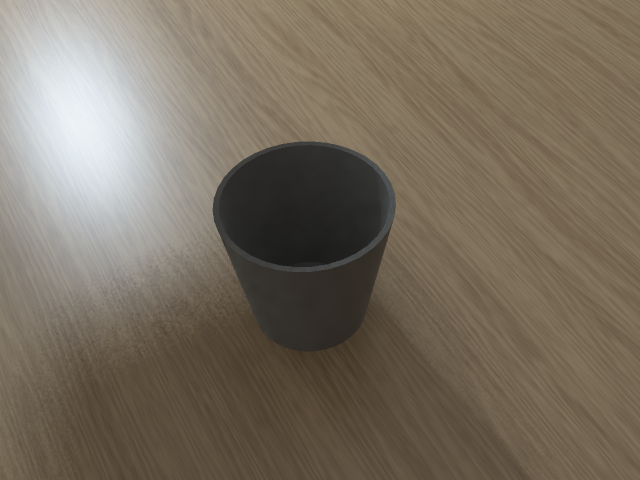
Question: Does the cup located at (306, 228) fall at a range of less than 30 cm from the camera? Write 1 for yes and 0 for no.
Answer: 0

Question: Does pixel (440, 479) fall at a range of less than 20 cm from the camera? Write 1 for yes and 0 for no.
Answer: 0

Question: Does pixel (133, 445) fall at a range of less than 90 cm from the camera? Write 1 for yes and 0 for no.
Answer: 1

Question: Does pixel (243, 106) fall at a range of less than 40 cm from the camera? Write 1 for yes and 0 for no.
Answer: 0

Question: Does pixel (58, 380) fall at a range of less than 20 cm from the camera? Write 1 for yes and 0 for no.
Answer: 0

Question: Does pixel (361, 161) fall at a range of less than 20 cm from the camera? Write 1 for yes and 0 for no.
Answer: 0

